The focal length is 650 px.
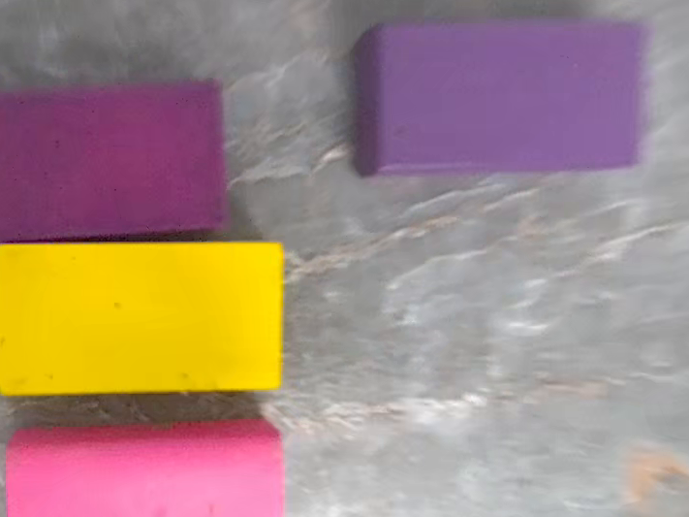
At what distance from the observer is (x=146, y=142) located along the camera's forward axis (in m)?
0.127

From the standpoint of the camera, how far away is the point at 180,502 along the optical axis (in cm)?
13.3

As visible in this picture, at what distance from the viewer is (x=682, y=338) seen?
0.187 metres

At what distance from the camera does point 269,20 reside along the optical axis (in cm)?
14.8

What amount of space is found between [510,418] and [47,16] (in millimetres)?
139

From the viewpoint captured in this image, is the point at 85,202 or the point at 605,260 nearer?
the point at 85,202

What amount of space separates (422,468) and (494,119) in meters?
0.077

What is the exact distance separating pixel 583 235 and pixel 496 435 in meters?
0.049

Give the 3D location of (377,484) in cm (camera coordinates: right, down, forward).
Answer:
(0.7, 5.1, 16.3)

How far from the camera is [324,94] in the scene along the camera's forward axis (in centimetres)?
15.3

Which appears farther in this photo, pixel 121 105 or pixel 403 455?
pixel 403 455

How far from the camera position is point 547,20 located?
15.3cm

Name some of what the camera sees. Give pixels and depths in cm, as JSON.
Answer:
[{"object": "yellow brick", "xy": [139, 316], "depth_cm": 12.8}, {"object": "lighter purple brick", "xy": [498, 98], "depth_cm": 15.0}, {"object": "dark purple brick", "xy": [81, 162], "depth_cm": 12.3}, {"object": "pink brick", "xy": [145, 501], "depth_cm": 13.1}]

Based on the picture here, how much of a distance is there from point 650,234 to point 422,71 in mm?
74

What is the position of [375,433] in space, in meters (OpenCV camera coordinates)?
(0.006, 0.039, 0.162)

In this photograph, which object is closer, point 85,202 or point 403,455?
point 85,202

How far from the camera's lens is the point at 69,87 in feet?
0.439

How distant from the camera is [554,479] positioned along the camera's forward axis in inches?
7.01
